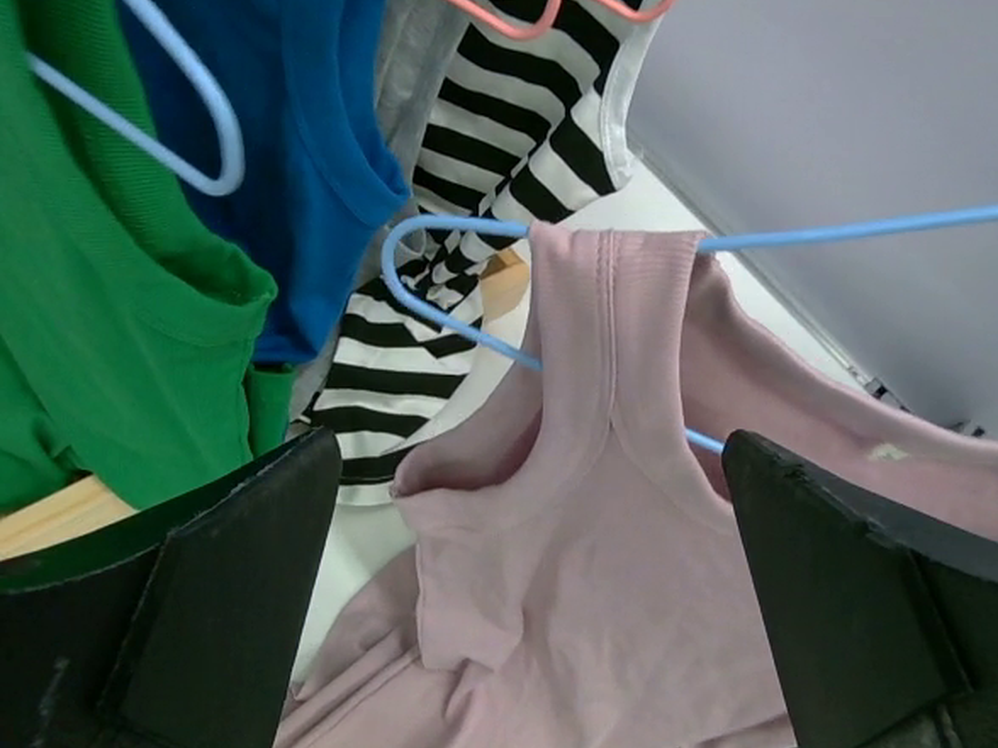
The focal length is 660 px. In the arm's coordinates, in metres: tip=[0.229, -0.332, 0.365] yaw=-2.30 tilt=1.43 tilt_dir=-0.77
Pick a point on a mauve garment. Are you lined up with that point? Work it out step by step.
Mauve garment: pixel (481, 636)
Where the gripper would land if lowered vertically: (396, 664)
Gap right in the picture ≈ 0.045 m
Gap up in the picture ≈ 0.012 m
Picture right, in the arm's axes = (cos(yaw), sin(yaw)) = (cos(-2.30), sin(-2.30)) = (-0.666, -0.746)
Picture up, in the arm's axes = (-sin(yaw), cos(yaw)) = (0.746, -0.666)
Move = gap right × picture right + gap up × picture up = 0.045 × (-0.666, -0.746) + 0.012 × (0.746, -0.666) = (-0.021, -0.042) m
Target = tip + move = (0.229, -0.332) + (-0.021, -0.042) = (0.208, -0.374) m
Distance to move = √((-0.021)² + (-0.042)²) = 0.047 m
Lined up (within 0.02 m)? 0.047 ≥ 0.02, so no
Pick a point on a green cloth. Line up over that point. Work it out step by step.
Green cloth: pixel (133, 311)
Where the gripper would land if lowered vertically: (396, 664)
Gap right in the picture ≈ -0.133 m
Gap up in the picture ≈ 0.088 m
Picture right, in the arm's axes = (cos(yaw), sin(yaw)) = (cos(-2.30), sin(-2.30)) = (-0.666, -0.746)
Picture up, in the arm's axes = (-sin(yaw), cos(yaw)) = (0.746, -0.666)
Move = gap right × picture right + gap up × picture up = -0.133 × (-0.666, -0.746) + 0.088 × (0.746, -0.666) = (0.154, 0.041) m
Target = tip + move = (0.229, -0.332) + (0.154, 0.041) = (0.383, -0.291) m
Distance to move = √(0.154² + 0.041²) = 0.159 m
Lined up before the move (within 0.02 m)? 0.159 ≥ 0.02, so no
